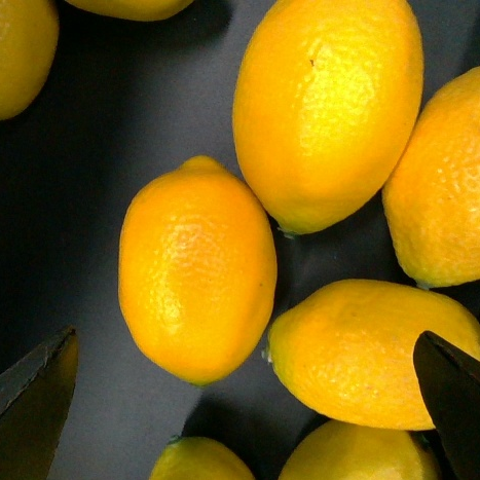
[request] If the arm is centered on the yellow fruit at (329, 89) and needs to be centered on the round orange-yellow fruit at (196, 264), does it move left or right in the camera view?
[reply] left
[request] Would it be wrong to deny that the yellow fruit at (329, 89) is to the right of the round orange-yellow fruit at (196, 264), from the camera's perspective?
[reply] yes
